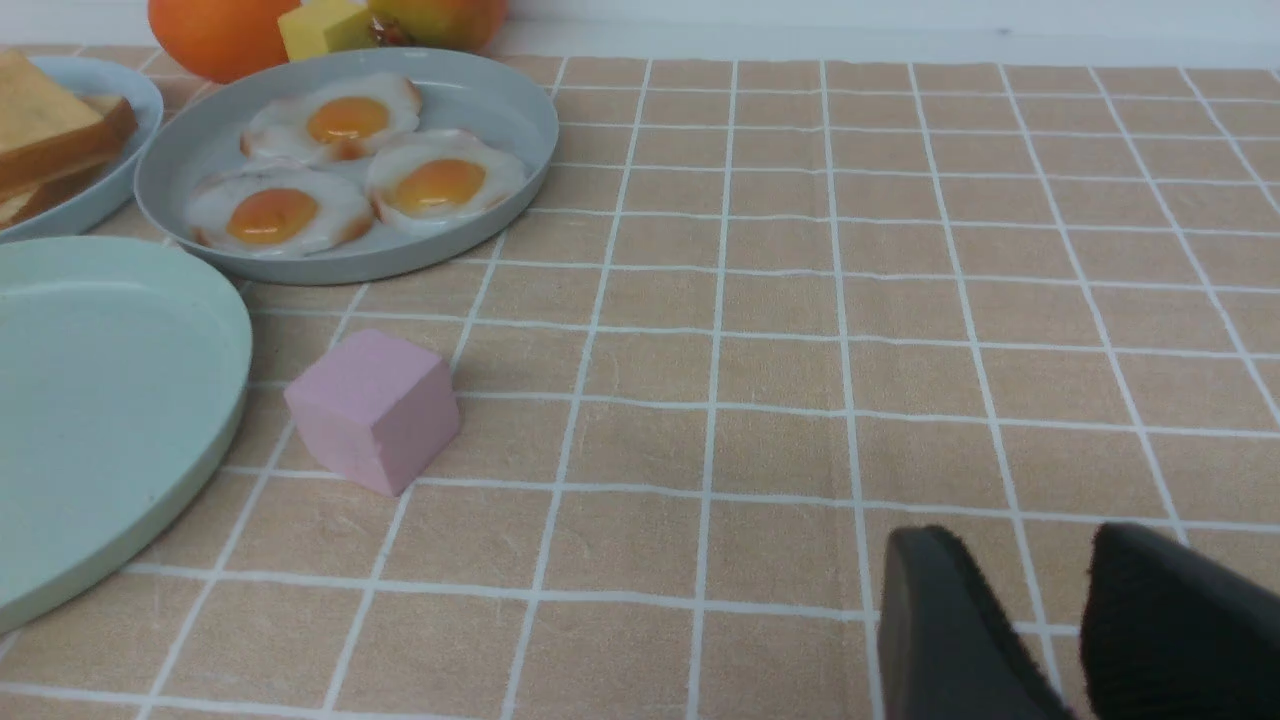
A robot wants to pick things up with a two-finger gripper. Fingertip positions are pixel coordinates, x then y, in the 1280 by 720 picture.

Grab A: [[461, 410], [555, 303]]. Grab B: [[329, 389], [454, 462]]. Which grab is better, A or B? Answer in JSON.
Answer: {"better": "B", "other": "finger_hits_object"}

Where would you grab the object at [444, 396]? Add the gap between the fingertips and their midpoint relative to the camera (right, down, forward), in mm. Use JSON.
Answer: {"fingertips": [[261, 497], [514, 399]], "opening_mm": 83, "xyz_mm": [-86, 23, 293]}

